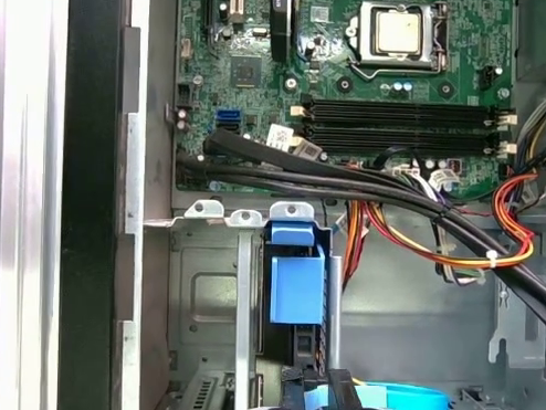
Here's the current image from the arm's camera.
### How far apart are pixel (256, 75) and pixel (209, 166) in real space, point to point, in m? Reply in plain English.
Around 0.088 m, point to point.

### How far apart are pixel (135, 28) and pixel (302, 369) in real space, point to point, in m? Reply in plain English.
Around 0.146 m, point to point.

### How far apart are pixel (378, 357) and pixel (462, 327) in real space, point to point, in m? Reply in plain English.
Around 0.069 m, point to point.

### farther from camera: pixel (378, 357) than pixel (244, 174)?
Yes

